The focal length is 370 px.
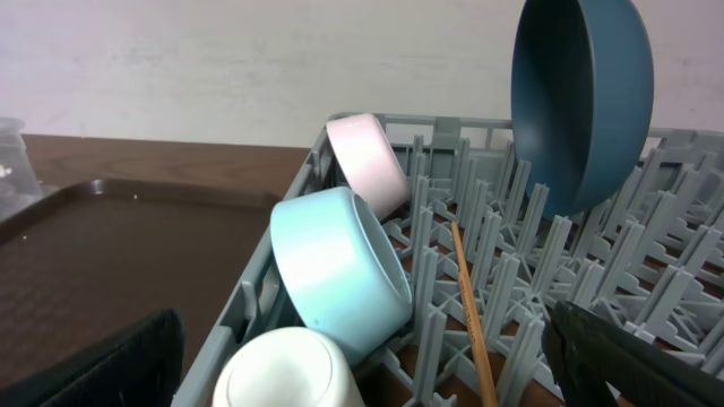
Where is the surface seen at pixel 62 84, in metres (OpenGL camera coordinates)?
(-0.504, 0.201, -0.618)

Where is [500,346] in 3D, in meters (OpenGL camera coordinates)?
(0.107, -0.109, -0.276)

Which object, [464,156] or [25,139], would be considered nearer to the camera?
[464,156]

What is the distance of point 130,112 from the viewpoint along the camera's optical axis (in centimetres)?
63.2

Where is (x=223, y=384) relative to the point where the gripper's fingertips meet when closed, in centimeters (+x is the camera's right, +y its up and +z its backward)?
(-5.8, -4.3, -6.1)

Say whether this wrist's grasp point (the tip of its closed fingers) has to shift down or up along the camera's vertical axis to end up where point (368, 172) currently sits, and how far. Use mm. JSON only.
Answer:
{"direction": "up", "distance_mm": 62}

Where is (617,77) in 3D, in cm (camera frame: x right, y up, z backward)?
(15.9, 7.7, -22.4)

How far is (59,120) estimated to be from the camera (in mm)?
653

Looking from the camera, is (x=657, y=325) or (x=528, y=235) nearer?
(x=657, y=325)

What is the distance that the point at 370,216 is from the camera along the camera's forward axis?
0.26m

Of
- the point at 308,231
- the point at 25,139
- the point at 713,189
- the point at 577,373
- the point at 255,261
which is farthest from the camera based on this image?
the point at 25,139

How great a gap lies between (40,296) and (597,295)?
489 mm

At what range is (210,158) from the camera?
582mm

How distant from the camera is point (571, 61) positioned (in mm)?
334

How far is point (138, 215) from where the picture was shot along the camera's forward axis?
1.433 ft

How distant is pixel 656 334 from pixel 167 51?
68.9 centimetres

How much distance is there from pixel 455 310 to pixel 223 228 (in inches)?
10.50

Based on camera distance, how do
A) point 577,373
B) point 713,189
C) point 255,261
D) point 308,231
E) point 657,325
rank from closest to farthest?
point 577,373, point 308,231, point 255,261, point 657,325, point 713,189

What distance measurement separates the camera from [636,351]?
68 mm

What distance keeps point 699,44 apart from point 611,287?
0.43 m

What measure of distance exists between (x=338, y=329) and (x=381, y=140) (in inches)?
7.82

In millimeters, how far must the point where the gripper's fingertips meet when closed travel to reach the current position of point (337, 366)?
81

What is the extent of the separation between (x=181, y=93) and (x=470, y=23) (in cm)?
46.5

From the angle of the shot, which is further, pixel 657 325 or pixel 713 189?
pixel 713 189

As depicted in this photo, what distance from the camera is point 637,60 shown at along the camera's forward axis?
0.23 meters

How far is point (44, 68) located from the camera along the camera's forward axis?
608 mm

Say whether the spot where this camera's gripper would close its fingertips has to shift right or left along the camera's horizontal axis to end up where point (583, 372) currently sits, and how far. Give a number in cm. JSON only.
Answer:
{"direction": "right", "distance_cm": 5.1}
